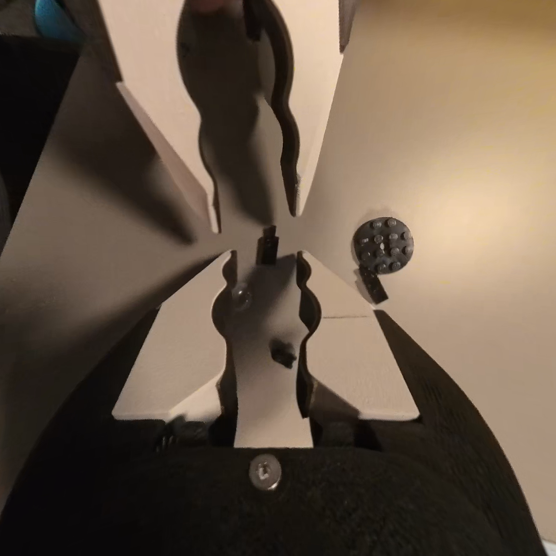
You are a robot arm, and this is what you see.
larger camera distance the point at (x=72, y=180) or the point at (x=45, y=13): The point at (x=45, y=13)
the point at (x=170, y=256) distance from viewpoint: 6.2 inches
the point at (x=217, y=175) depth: 6.2 inches
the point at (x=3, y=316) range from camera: 6.1 inches
